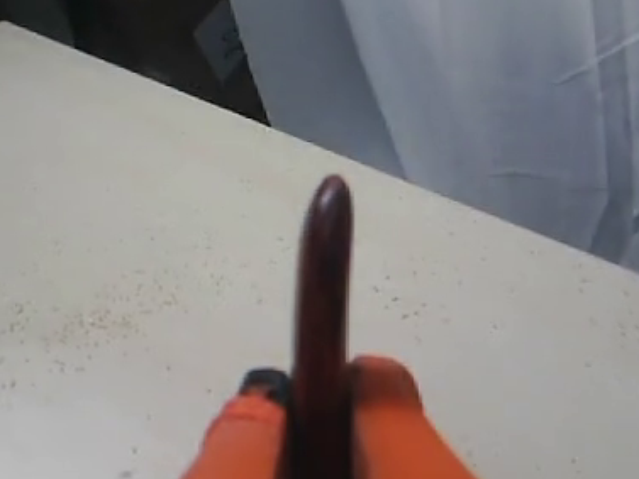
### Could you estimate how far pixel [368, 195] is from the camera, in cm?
Close to 48.7 cm.

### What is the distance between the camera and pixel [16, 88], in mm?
That's 649 mm.

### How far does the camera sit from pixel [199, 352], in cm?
39.9 cm from the camera.

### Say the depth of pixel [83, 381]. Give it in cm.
Around 39.1 cm.

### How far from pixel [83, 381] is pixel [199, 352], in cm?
I get 5.4 cm.

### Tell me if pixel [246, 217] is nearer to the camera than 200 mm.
No.

